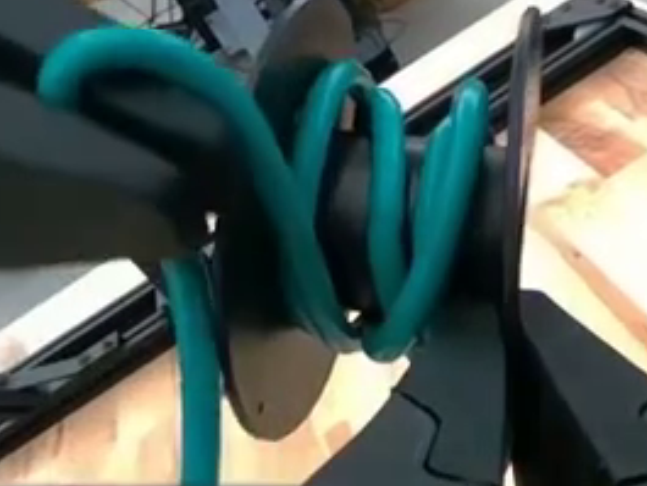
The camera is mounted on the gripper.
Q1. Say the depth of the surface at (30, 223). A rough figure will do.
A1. Somewhere near 0.10 meters.

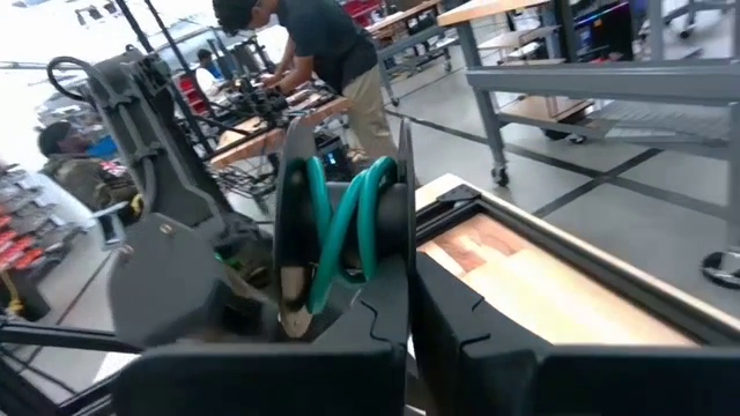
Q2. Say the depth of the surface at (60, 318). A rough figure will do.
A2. Somewhere near 2.95 meters.

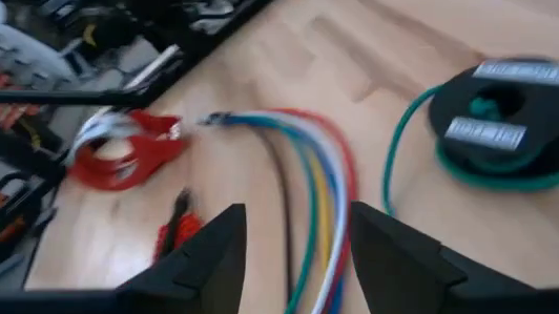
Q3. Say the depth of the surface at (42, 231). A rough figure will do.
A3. Somewhere near 0.53 meters.

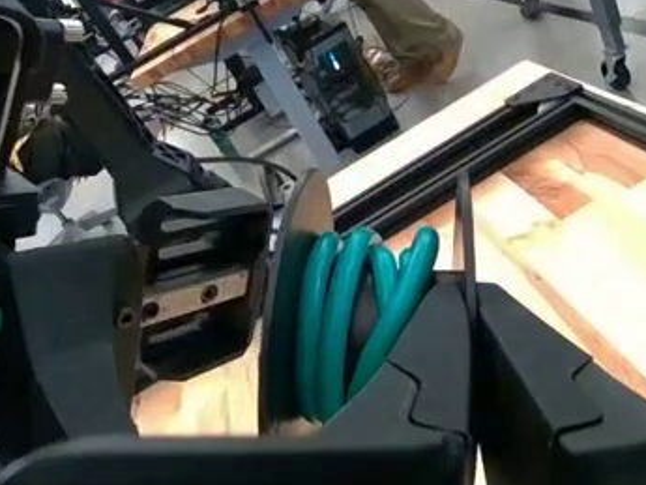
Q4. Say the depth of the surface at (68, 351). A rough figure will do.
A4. Somewhere near 0.13 meters.

